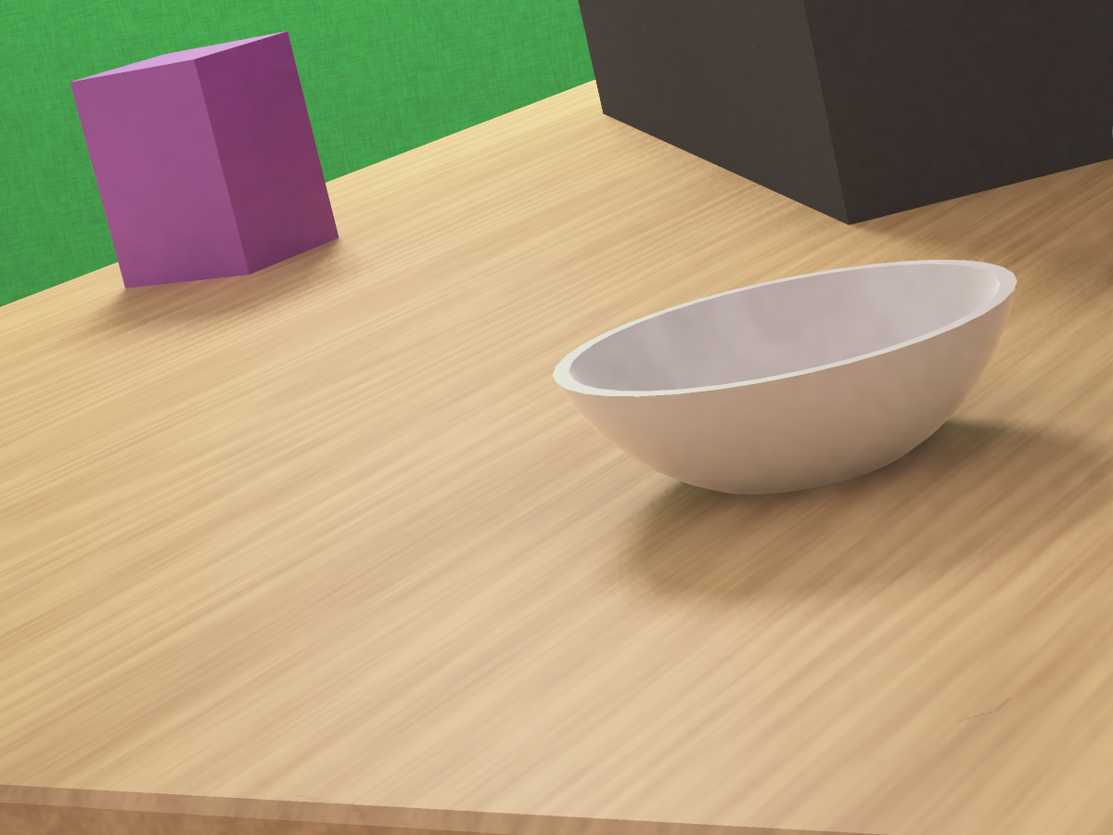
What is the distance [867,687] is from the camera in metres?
0.34

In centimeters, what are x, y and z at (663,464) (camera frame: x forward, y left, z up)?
(43.9, -1.9, -0.8)

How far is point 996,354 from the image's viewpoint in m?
0.51

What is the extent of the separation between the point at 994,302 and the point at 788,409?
0.144 feet

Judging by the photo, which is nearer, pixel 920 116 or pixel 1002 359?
pixel 1002 359

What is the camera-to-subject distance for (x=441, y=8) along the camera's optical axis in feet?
10.18

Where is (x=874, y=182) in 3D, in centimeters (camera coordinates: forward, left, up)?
(68.2, -8.6, 6.4)

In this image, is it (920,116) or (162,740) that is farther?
(920,116)

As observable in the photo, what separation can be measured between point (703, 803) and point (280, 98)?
1.908ft

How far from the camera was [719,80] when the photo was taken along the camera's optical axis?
2.651 ft

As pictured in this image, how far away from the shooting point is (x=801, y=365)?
48.8 centimetres

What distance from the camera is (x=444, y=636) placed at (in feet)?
1.33

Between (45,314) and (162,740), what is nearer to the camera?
(162,740)

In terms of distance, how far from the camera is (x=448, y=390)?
592 mm

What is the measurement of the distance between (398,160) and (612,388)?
0.61 meters

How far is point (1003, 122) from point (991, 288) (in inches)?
9.47

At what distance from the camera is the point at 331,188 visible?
1.03 metres
